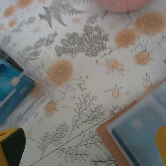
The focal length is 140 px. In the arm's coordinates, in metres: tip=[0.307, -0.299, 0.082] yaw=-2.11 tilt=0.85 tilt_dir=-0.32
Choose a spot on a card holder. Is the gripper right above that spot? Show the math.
Card holder: pixel (140, 129)
Where the gripper would land: (104, 134)
Error right in the picture ~ 0.039 m
Error up in the picture ~ 0.003 m
Picture right, in the arm's axes = (cos(yaw), sin(yaw)) = (cos(-2.11), sin(-2.11)) = (-0.513, -0.858)
Picture up, in the arm's axes = (-sin(yaw), cos(yaw)) = (0.858, -0.513)
Move = error right * picture right + error up * picture up = 0.039 * (-0.513, -0.858) + 0.003 * (0.858, -0.513) = (-0.017, -0.035) m
New position = tip + move = (0.307, -0.299) + (-0.017, -0.035) = (0.290, -0.334) m
Length of the move = sqrt((-0.017)**2 + (-0.035)**2) = 0.039 m
Lined up (within 0.02 m)? 0.039 >= 0.02, so no
